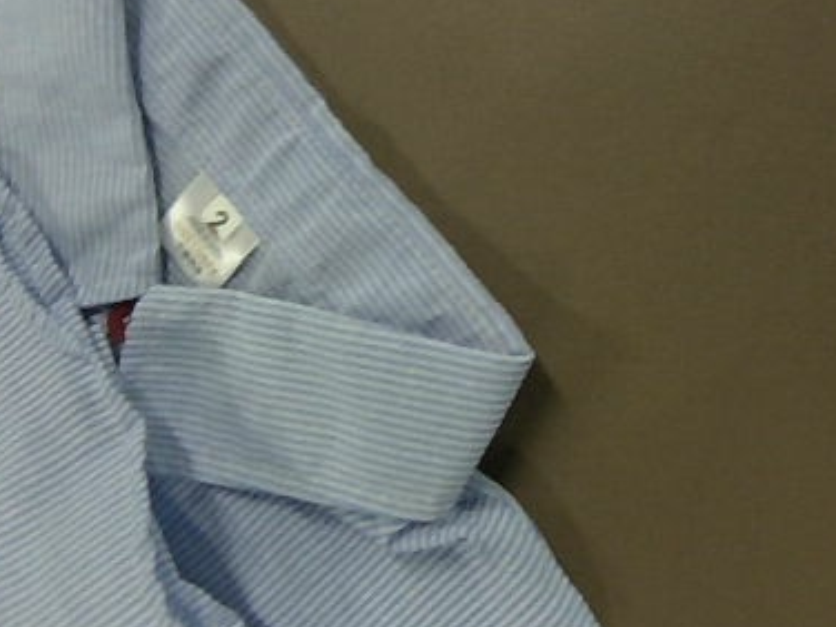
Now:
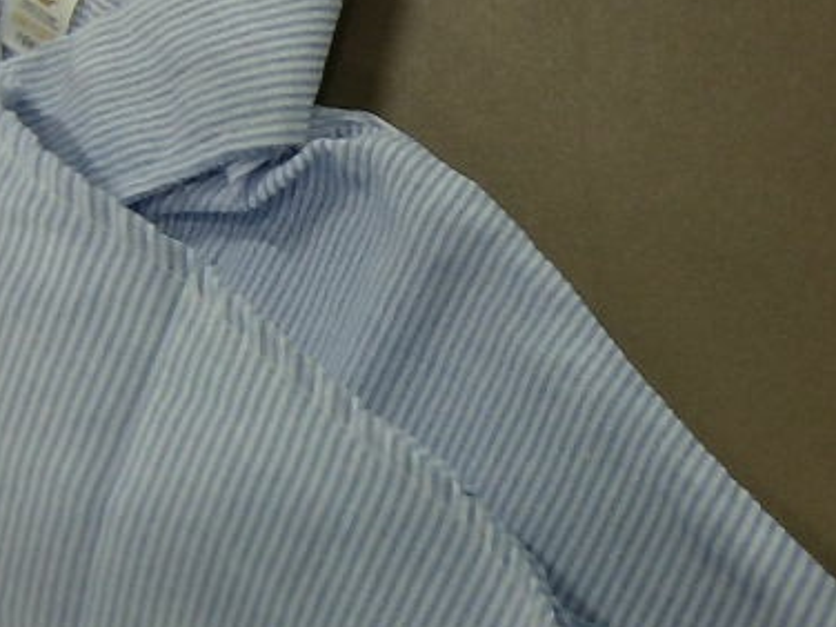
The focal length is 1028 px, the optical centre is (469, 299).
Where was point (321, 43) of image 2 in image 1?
[480, 447]
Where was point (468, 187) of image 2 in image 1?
[571, 597]
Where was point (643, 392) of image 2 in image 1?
out of view
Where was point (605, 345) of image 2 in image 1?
out of view
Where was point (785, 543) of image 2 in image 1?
out of view
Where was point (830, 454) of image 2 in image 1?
out of view
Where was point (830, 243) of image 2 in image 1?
out of view
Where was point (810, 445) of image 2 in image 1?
out of view
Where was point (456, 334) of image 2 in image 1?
out of view
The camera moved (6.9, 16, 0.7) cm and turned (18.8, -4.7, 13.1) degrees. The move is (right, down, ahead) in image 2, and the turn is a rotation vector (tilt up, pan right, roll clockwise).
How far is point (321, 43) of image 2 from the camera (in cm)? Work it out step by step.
Same point in image 1: (480, 447)
Lens distortion: small
Corrected for the turn = (480, 447) rotated by (-18.8, 4.7, -13.1) degrees = (649, 804)
Parallax in y = 804 − 43 = 761 px
Pixels from centre = 804 − 299 = 505 px
Depth = (focal length × move down − pixels from centre × move ahead) / parallax = (1028 × 16 − 505 × 0.7) / 761 = (16448 − 353.5) / 761 = 16094.5 / 761 = 21.1 cm
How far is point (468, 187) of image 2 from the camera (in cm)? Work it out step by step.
Same point in image 1: (571, 597)
Lens distortion: small
Corrected for the turn = (571, 597) rotated by (-18.8, 4.7, -13.1) degrees = (802, 973)
Parallax in y = 973 − 187 = 786 px
Pixels from centre = 973 − 299 = 674 px
Depth = (focal length × move down − pixels from centre × move ahead) / parallax = (1028 × 16 − 674 × 0.7) / 786 = (16448 − 471.8) / 786 = 15976.2 / 786 = 20.3 cm
